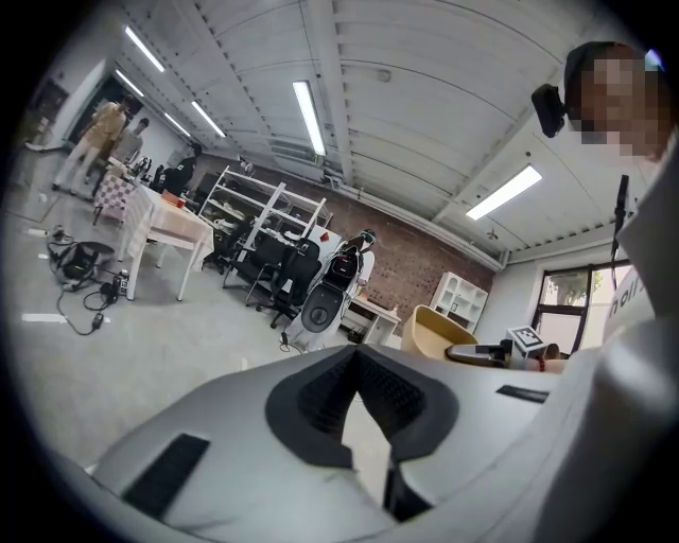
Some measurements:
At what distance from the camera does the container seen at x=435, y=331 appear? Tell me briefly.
The distance between the lens and the container seen at x=435, y=331 is 1 foot.
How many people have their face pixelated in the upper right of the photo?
One
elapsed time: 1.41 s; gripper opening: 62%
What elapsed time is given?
The elapsed time is 1.41 s.
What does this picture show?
It shows a wide-angle view from a grey and black gripper in a workshop-like room with tables, chairs, shelves and people.
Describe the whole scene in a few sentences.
A fisheye view shows a large indoor workspace with a pale floor, a white ceiling with strip lights and a brick wall at the back. Tables with cloths, black office chairs and white shelving stand around the room, and several people are in the background. A grey gripper with black pads fills the foreground, and a person with a blurred face leans in at the upper right.
